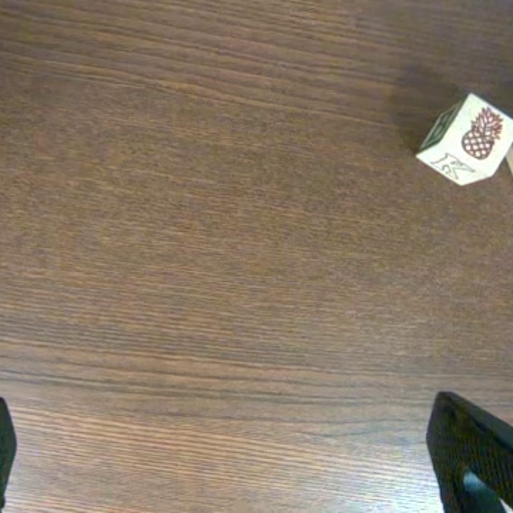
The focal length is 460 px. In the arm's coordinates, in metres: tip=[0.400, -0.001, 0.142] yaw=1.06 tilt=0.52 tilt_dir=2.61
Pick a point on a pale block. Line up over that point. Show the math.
Pale block: at (472, 136)
Where the gripper would land: (218, 338)
Offset right in the image ~ 0.121 m
Offset up in the image ~ 0.102 m
Image right, in the arm's axes = (cos(yaw), sin(yaw)) = (cos(1.06), sin(1.06)) = (0.489, 0.872)
Image up, in the arm's axes = (-sin(yaw), cos(yaw)) = (-0.872, 0.489)
Move = offset right * image right + offset up * image up = 0.121 * (0.489, 0.872) + 0.102 * (-0.872, 0.489) = (-0.030, 0.155) m
New position = tip + move = (0.400, -0.001) + (-0.030, 0.155) = (0.370, 0.154) m
Distance to move = sqrt((-0.030)**2 + 0.155**2) = 0.158 m
Lined up before moving (within 0.02 m)? 0.158 >= 0.02, so no
